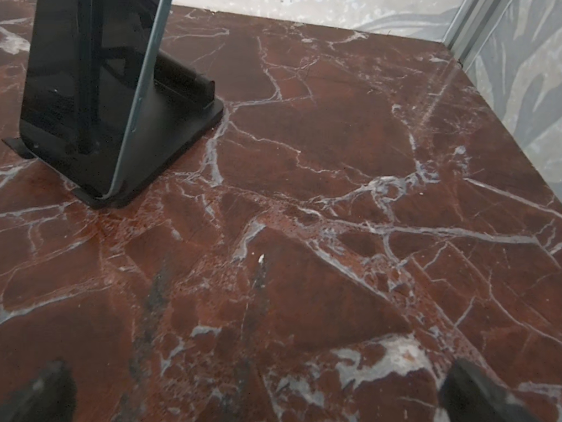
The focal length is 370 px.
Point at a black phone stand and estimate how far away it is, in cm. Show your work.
Pixel: (181, 111)
Endpoints: (114, 207), (197, 73)
Span in the image = √((197 − 114)² + (207 − 73)²) = 158 px
Physical span ≈ 10.7 cm
Distance from the camera = focal length × physical span ÷ span in the image = 370 × 10.7 ÷ 158 = 25.1 cm
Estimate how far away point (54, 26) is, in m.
0.186
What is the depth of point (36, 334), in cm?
17.0
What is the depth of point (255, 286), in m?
0.204
